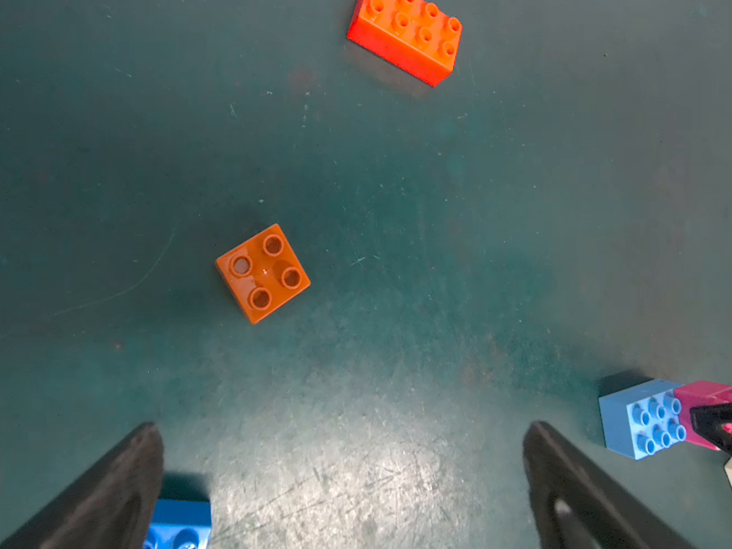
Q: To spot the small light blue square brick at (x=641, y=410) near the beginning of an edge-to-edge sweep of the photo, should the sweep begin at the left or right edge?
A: right
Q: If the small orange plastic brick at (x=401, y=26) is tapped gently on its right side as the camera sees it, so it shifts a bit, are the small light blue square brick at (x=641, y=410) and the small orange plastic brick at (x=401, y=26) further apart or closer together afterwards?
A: further apart
